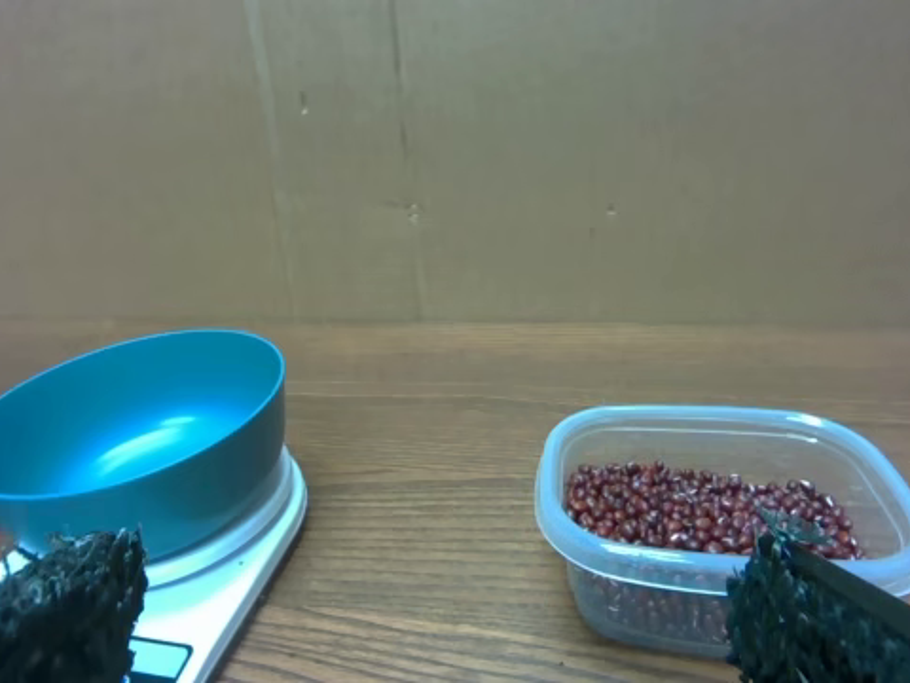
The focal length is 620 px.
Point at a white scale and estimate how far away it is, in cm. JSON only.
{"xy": [211, 579], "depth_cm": 31.5}
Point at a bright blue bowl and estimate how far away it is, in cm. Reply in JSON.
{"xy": [131, 443], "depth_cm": 39.5}
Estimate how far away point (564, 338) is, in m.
0.595
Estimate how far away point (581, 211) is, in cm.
58.0
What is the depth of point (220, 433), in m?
0.406
